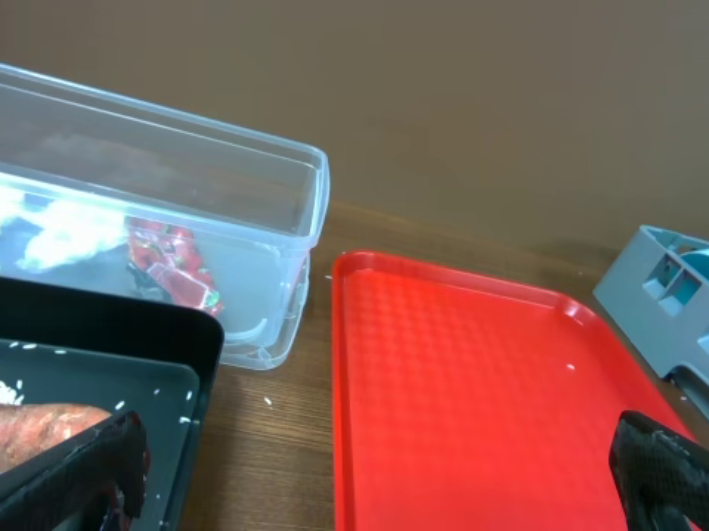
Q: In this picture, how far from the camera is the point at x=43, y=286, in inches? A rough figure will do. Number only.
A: 11
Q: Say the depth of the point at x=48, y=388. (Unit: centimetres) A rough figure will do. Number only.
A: 28
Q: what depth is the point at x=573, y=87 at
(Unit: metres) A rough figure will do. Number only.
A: 0.53
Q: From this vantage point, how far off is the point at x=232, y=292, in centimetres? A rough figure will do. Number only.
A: 31
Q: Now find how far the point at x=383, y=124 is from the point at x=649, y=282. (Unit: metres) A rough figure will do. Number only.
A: 0.34
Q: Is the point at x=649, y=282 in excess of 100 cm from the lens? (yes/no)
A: No.
